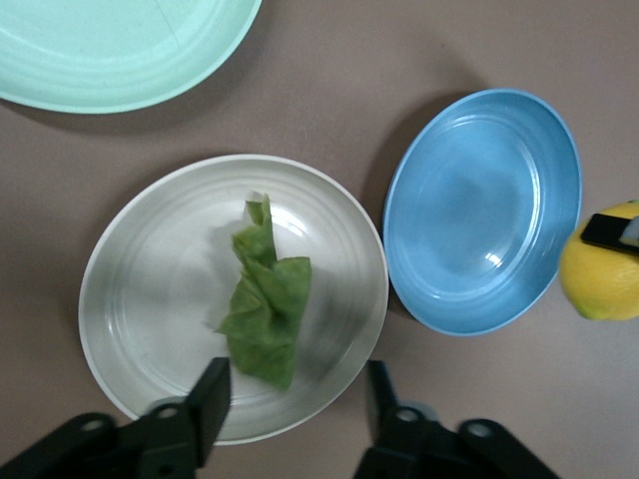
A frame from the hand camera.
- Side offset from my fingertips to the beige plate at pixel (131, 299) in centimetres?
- 10.6 cm to the left
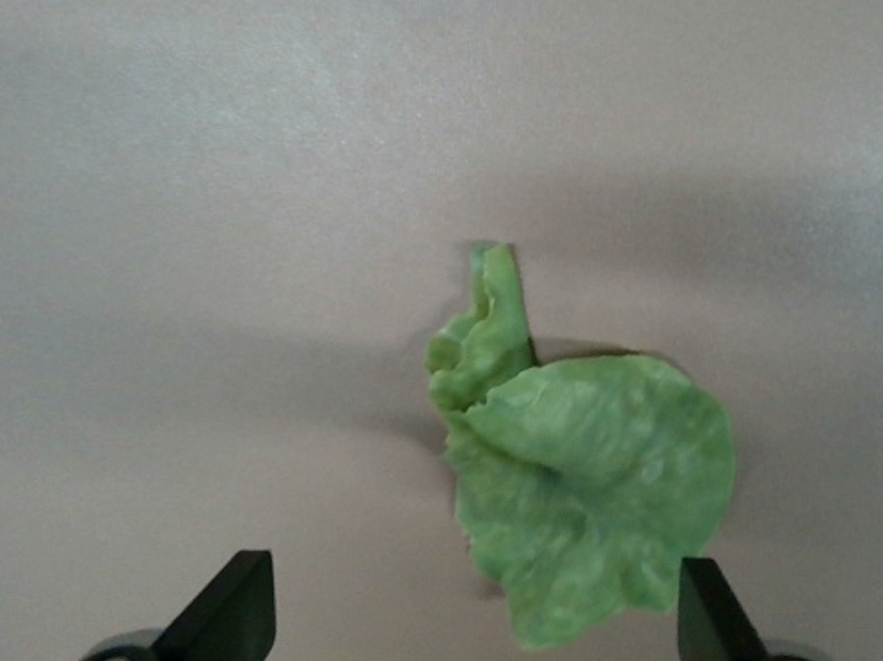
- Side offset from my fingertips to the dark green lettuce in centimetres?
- 3.3 cm to the right
